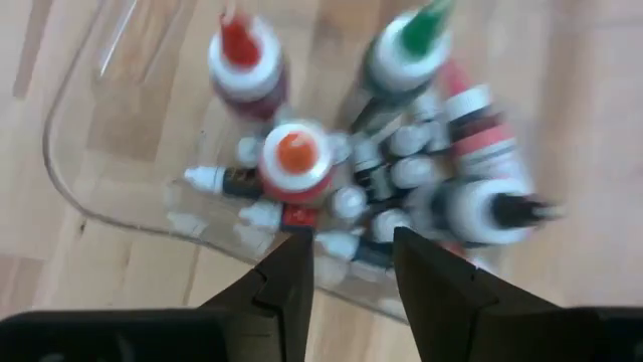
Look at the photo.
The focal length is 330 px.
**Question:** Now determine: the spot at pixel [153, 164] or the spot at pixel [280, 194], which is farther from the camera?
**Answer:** The spot at pixel [153, 164]

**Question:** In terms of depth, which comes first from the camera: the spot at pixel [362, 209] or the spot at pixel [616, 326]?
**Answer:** The spot at pixel [616, 326]

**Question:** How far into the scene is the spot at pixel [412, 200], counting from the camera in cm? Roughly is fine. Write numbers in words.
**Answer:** Nineteen centimetres

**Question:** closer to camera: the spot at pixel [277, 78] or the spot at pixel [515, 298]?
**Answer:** The spot at pixel [515, 298]

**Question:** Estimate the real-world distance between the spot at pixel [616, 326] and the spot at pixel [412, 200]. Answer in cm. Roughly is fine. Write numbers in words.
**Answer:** Sixteen centimetres

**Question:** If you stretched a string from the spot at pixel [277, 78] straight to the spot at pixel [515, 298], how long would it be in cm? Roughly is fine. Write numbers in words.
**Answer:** Eleven centimetres

